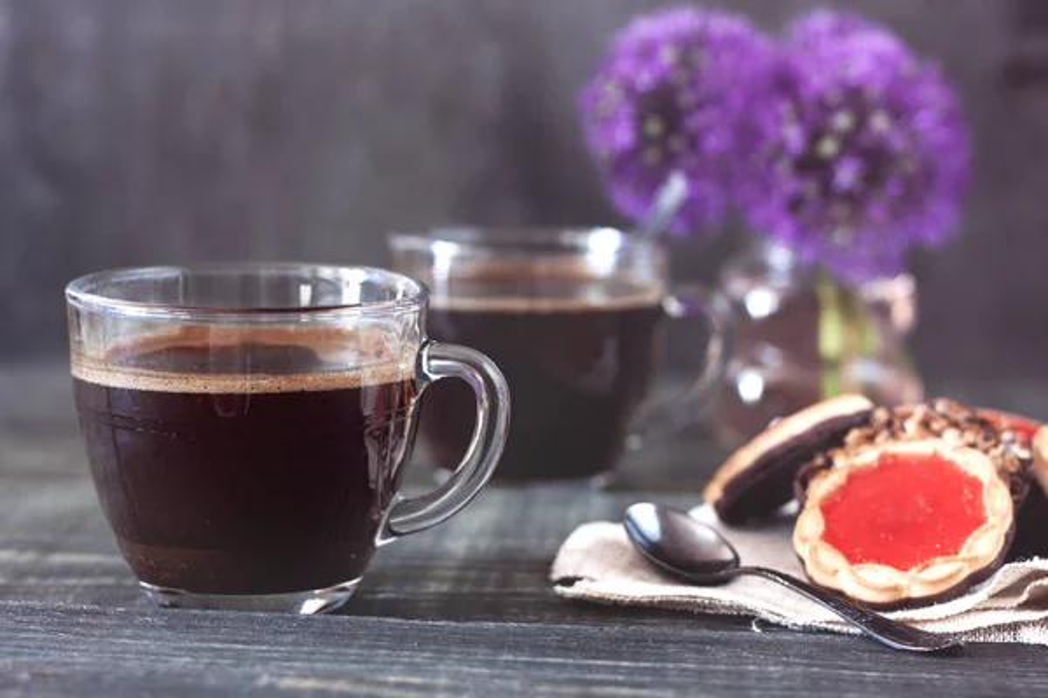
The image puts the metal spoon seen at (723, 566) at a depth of 60.0 centimeters.
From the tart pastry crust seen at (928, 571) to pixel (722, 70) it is 26.2 centimeters.
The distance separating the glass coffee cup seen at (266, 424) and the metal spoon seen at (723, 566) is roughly 12.9 centimeters.
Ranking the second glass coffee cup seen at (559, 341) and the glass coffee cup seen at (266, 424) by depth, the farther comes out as the second glass coffee cup.
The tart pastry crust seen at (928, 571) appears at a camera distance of 57.1 centimeters.
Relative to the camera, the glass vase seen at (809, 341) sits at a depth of 79.5 centimeters.
